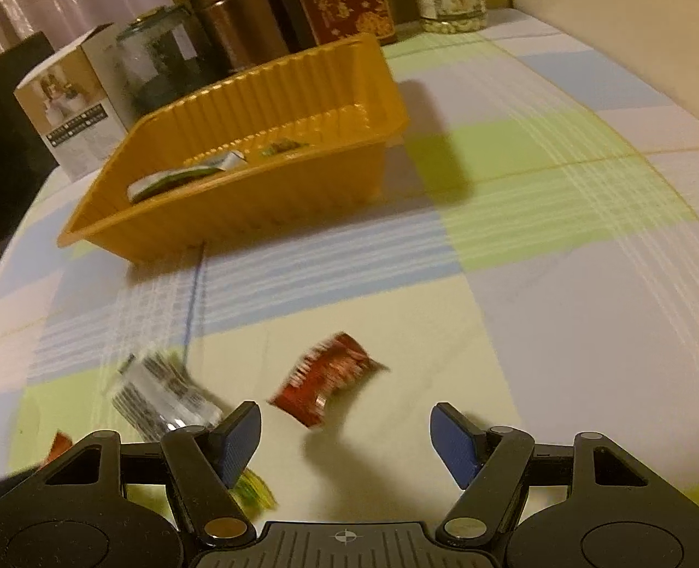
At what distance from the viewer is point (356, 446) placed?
17.3 cm

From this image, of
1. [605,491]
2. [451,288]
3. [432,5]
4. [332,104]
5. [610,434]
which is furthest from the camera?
[432,5]

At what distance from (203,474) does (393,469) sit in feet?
0.366

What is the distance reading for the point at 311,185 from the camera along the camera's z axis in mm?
253

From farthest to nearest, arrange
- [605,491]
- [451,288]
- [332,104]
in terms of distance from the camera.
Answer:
1. [332,104]
2. [451,288]
3. [605,491]

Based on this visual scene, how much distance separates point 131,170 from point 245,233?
16.7 centimetres

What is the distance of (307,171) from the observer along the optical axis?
23.9 centimetres

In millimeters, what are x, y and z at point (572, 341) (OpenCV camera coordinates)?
(108, 26, 176)

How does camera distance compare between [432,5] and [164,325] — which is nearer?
[164,325]

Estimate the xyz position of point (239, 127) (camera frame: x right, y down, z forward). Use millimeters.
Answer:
(-114, -165, 395)

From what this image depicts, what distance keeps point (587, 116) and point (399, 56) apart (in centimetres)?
25.4

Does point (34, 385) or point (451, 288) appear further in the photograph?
point (34, 385)

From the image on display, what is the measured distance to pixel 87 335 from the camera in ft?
0.906

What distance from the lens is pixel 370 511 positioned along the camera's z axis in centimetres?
15.2

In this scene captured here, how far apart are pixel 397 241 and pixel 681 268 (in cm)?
17.8

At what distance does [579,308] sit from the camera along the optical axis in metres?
0.186

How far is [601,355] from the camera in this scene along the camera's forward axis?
16.6 centimetres

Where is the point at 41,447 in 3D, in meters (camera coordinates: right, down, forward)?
(-0.223, 0.113, 0.215)

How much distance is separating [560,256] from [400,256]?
0.094 meters

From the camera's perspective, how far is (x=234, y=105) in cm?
38.0

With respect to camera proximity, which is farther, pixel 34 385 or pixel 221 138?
pixel 221 138

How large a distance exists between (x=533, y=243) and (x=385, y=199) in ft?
0.344

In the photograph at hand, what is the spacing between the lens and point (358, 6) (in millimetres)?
441
